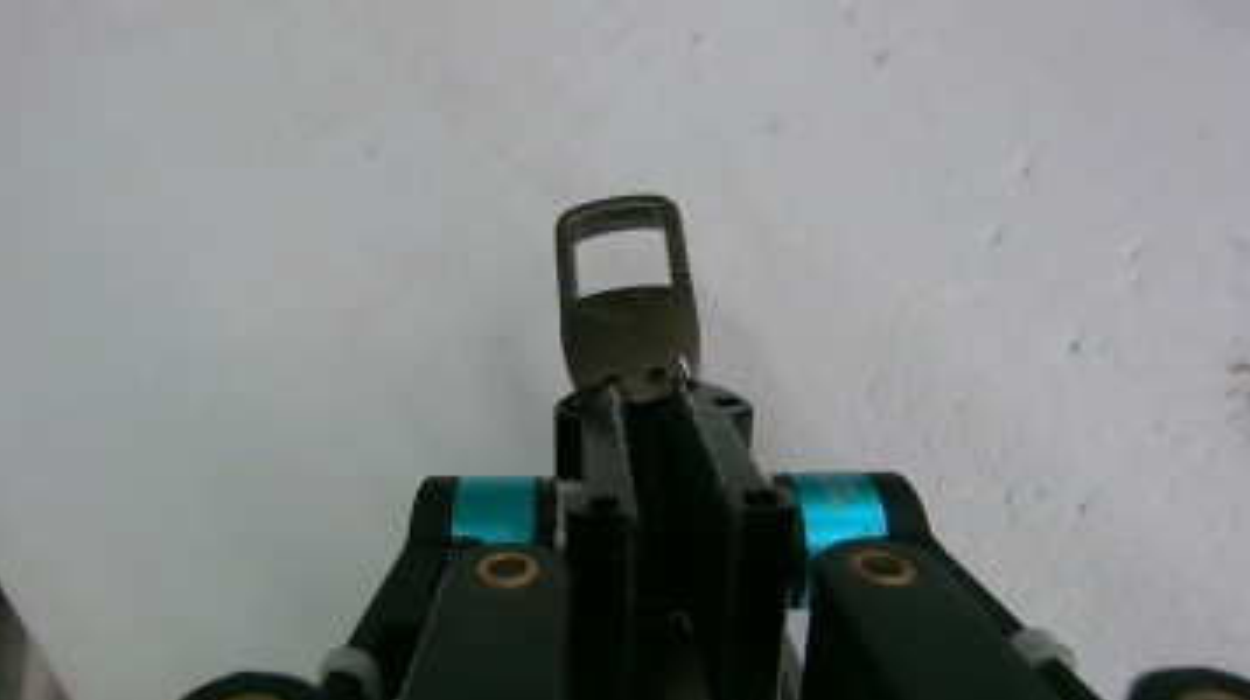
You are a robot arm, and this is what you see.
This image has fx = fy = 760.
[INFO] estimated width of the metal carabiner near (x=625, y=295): 0.8 inches
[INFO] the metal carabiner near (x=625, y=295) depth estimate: 4.9 inches
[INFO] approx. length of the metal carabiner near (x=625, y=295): 1.3 inches
